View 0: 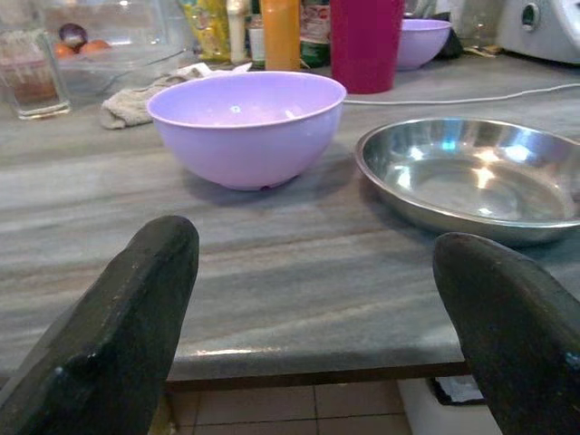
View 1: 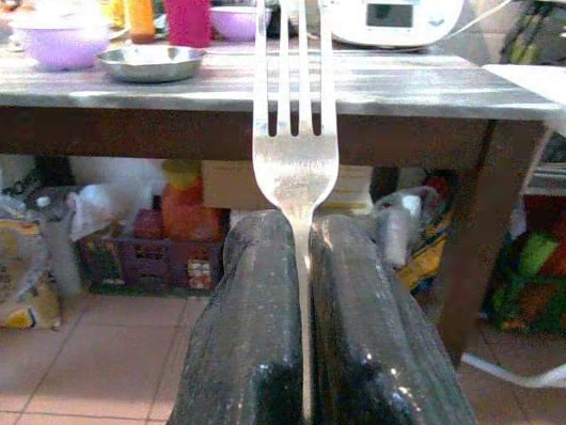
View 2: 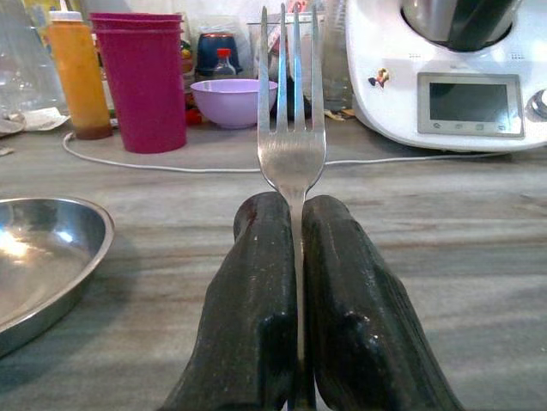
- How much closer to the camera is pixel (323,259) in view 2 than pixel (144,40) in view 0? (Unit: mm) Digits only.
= 559
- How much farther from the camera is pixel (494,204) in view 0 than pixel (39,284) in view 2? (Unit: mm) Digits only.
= 33
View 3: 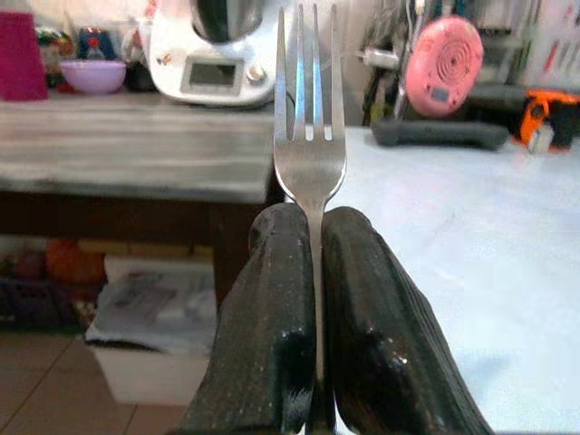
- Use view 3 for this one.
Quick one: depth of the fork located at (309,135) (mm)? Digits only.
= 123
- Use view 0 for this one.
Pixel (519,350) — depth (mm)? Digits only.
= 68
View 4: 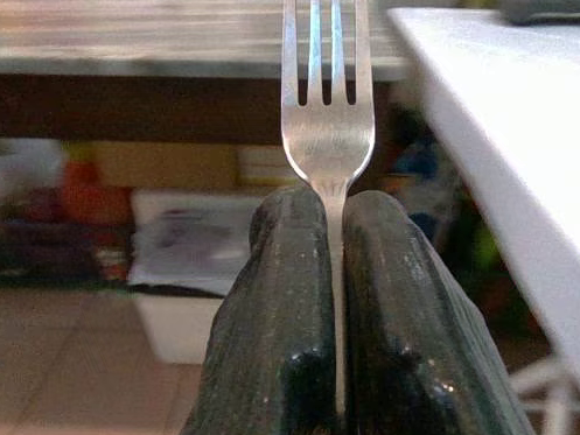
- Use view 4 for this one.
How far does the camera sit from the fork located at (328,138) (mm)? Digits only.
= 114
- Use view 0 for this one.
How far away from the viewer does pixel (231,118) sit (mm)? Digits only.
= 320
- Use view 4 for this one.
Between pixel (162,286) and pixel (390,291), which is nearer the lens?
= pixel (390,291)
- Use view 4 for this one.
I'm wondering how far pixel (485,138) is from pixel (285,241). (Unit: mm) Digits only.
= 252
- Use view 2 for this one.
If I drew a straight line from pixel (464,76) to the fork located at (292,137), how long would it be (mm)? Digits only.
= 401
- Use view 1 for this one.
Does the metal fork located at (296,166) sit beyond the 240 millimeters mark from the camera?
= no
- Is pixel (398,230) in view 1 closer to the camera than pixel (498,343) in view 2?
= no
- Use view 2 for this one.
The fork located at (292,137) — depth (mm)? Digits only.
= 127
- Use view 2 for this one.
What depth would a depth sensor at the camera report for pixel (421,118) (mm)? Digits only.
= 422
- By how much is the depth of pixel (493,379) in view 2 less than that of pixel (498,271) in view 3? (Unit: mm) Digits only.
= 105
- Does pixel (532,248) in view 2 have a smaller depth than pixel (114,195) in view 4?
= yes
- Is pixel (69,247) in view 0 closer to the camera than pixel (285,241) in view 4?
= no
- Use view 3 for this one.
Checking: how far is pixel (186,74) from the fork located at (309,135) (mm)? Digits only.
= 700
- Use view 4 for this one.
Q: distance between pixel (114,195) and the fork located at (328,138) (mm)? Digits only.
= 1053
